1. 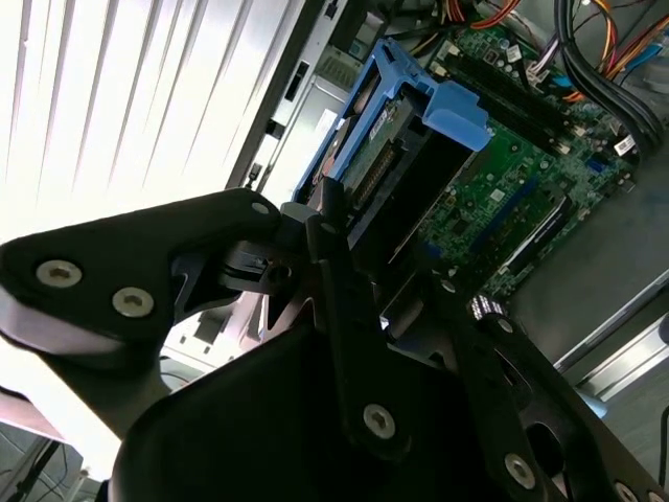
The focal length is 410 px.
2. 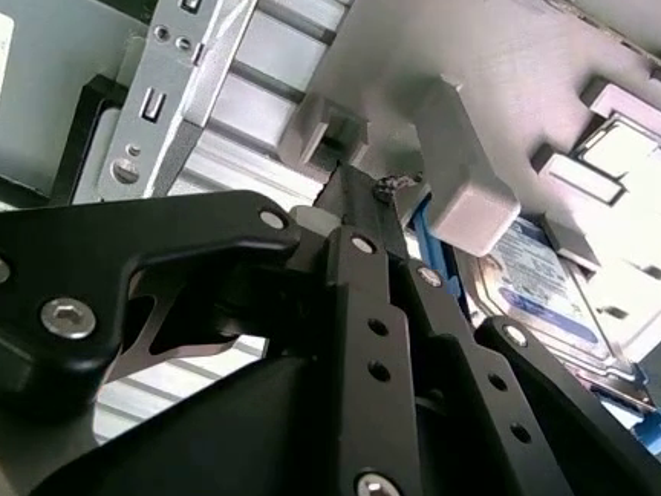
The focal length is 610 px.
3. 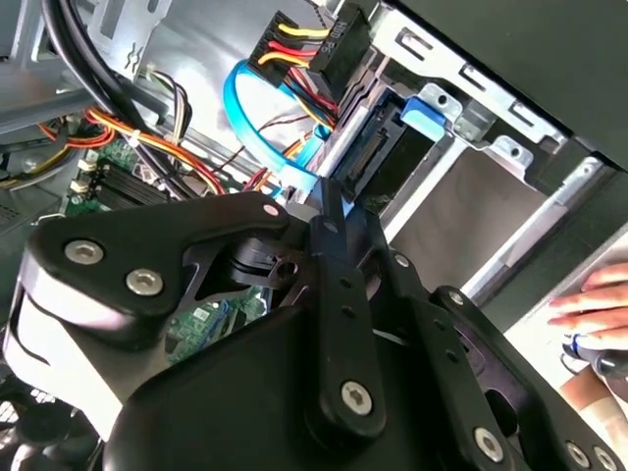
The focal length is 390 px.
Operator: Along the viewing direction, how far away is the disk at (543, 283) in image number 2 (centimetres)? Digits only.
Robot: 32.2
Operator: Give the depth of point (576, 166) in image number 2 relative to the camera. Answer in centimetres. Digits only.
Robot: 36.7
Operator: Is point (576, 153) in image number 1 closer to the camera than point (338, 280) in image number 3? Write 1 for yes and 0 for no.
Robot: 0
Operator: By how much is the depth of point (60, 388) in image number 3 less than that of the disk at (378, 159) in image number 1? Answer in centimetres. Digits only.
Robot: 6.2
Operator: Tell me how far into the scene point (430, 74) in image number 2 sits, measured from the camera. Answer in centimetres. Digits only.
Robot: 34.9
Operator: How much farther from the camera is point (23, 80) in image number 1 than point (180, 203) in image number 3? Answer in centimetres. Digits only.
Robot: 35.5
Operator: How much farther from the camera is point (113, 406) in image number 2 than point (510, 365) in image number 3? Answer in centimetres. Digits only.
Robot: 41.0
